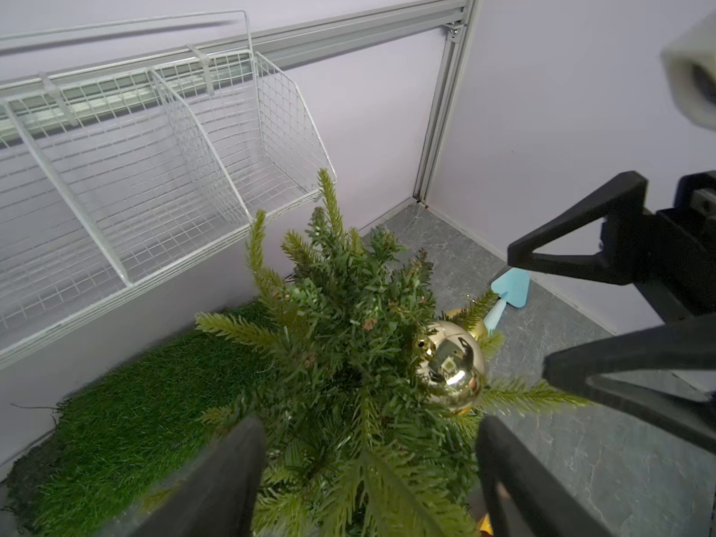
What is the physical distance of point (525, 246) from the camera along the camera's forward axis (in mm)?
186

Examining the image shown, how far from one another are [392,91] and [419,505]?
0.61 metres

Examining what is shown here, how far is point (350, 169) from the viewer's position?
24.41 inches

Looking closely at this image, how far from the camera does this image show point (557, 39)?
1.612 feet

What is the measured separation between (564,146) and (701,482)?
54.1 cm

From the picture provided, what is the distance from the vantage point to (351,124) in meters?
0.55

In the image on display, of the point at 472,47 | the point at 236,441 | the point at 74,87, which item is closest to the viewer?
the point at 236,441

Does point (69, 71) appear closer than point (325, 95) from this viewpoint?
Yes

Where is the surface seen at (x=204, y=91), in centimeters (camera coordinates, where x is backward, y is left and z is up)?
(-34.8, 17.7, 19.1)

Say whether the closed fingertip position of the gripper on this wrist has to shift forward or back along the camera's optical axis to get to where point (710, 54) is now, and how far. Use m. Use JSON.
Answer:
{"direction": "back", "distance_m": 0.019}

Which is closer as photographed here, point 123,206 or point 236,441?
point 236,441

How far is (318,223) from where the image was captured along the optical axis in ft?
0.58

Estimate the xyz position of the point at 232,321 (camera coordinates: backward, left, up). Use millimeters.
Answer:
(-196, 80, -31)

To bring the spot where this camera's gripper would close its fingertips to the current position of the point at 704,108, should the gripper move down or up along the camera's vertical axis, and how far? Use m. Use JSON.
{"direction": "up", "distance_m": 0.094}

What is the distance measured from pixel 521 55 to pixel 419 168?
0.32m

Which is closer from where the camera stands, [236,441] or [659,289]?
[236,441]

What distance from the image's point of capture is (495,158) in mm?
660

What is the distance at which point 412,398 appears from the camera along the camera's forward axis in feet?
0.57

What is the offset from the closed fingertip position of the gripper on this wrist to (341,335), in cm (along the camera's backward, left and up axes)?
(-7.3, 1.1, 1.4)

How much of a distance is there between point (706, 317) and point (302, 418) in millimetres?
184

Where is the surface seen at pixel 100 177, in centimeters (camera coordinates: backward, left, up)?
(-33.6, 28.3, 9.4)

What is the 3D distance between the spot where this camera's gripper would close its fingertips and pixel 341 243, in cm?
9.7

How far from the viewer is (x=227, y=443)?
0.08 metres

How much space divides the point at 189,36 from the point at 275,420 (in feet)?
1.20

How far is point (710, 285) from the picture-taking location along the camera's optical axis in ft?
0.40

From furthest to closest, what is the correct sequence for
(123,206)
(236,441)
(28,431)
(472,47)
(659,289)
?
(472,47) > (28,431) > (123,206) > (659,289) > (236,441)

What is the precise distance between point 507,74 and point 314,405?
651 mm
